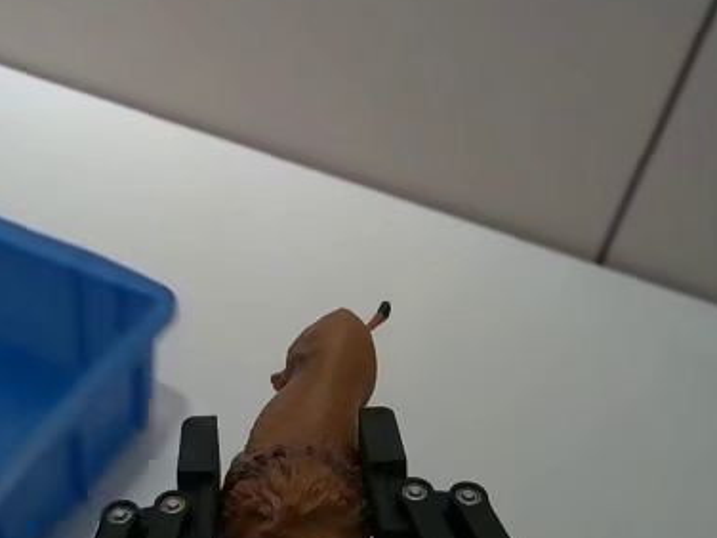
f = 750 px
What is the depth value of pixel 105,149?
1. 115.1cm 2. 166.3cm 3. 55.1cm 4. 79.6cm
3
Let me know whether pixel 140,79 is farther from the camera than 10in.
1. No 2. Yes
2
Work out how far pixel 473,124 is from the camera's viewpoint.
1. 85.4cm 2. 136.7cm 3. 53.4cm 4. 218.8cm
3
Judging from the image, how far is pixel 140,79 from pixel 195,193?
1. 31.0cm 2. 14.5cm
2
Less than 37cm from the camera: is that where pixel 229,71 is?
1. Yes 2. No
2
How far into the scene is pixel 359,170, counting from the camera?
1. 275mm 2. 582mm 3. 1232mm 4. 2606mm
2
